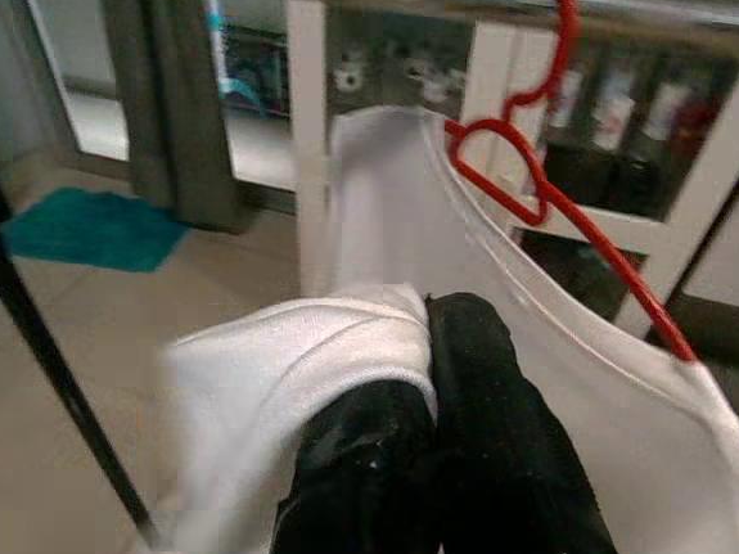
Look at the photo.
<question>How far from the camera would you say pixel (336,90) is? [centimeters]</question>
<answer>90.8 cm, roughly.</answer>
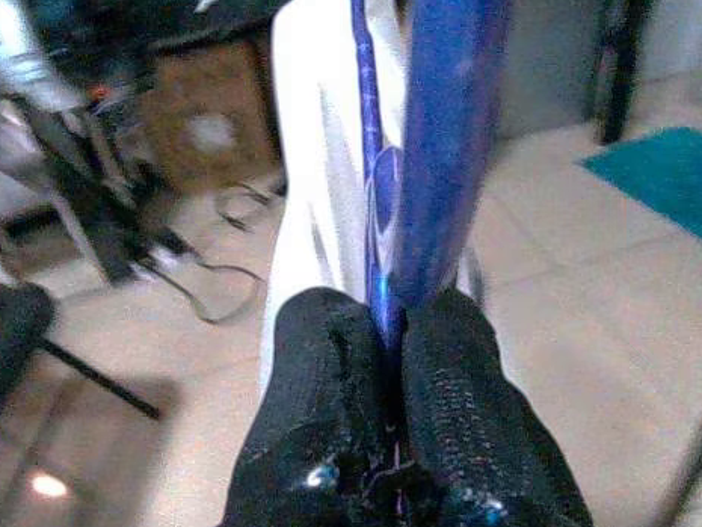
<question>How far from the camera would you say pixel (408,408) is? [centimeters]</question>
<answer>7.0 cm, roughly.</answer>
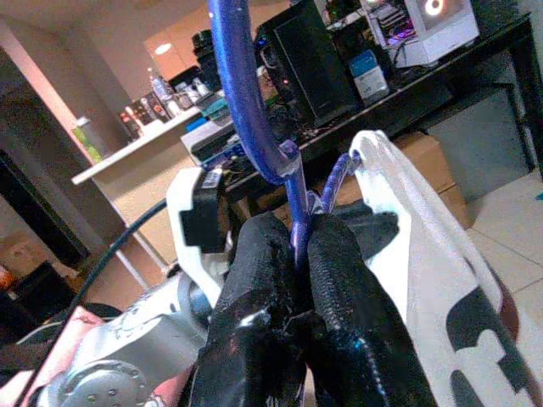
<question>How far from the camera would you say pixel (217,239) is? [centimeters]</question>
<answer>21.6 cm, roughly.</answer>
